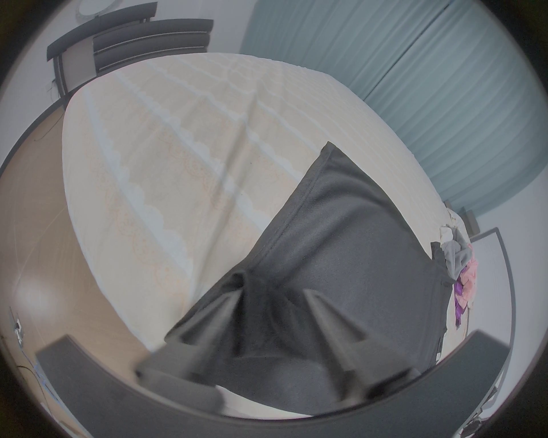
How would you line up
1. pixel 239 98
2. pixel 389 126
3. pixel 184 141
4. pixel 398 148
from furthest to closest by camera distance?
1. pixel 389 126
2. pixel 398 148
3. pixel 239 98
4. pixel 184 141

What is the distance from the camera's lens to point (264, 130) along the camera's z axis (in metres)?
0.186

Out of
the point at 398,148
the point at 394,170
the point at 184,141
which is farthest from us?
the point at 398,148

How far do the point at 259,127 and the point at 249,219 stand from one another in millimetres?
136

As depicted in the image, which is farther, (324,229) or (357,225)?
(357,225)

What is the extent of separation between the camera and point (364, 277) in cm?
14.6

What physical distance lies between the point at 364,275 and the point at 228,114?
267 mm

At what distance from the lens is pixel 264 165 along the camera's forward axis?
16.0cm

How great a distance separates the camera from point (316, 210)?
6.15 inches

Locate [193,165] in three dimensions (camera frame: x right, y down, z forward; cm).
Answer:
(-7.7, -5.1, 12.8)

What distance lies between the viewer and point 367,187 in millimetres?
207

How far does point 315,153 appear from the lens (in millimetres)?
207

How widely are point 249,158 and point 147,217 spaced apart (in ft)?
0.378

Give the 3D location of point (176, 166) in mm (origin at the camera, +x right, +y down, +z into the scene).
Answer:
(-92, -50, 121)

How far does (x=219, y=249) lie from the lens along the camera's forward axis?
4.36 inches

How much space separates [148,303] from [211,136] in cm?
17.2

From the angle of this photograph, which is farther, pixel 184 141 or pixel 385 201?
pixel 385 201

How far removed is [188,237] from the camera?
0.105m

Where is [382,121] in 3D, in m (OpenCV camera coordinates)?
(0.744, -0.664, 0.749)

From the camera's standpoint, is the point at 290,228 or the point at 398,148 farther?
the point at 398,148

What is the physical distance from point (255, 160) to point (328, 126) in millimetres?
221

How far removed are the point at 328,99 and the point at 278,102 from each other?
0.290 meters

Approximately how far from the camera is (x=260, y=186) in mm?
148
